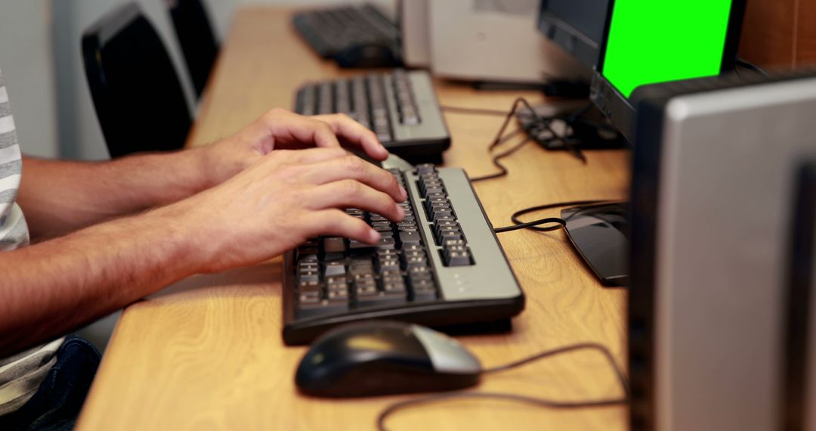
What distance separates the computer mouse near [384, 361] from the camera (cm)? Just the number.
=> 84
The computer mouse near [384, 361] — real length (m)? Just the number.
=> 0.12
